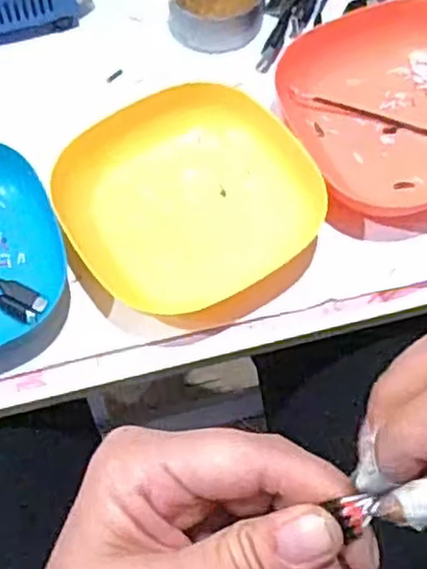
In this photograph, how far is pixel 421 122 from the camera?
0.484 m

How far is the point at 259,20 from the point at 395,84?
9.8 centimetres

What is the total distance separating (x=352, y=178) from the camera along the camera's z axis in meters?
0.466

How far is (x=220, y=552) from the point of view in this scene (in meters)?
0.206

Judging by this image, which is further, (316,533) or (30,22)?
(30,22)

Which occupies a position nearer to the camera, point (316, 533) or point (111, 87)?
point (316, 533)

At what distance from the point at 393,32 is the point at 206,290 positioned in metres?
0.216

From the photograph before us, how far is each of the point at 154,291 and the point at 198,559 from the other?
231 millimetres

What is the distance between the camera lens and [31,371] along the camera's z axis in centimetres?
40.5

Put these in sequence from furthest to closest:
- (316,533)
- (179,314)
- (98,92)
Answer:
(98,92)
(179,314)
(316,533)

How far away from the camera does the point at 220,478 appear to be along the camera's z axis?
0.209 m

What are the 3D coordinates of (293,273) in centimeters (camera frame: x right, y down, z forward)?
(4.6, -0.5, 43.4)

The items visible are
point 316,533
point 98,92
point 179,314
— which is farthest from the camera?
point 98,92

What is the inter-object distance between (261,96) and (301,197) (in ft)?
0.310

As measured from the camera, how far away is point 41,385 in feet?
1.333

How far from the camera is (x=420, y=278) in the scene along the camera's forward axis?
1.428 ft

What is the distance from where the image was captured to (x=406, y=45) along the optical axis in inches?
19.79

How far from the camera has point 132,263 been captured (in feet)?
1.418

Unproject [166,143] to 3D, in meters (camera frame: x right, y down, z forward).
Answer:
(-0.028, -0.083, 0.455)

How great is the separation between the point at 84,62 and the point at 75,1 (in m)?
0.041

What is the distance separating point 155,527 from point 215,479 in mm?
23

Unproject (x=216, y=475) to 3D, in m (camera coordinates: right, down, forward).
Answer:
(0.001, 0.054, 0.209)

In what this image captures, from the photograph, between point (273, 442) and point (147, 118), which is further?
point (147, 118)
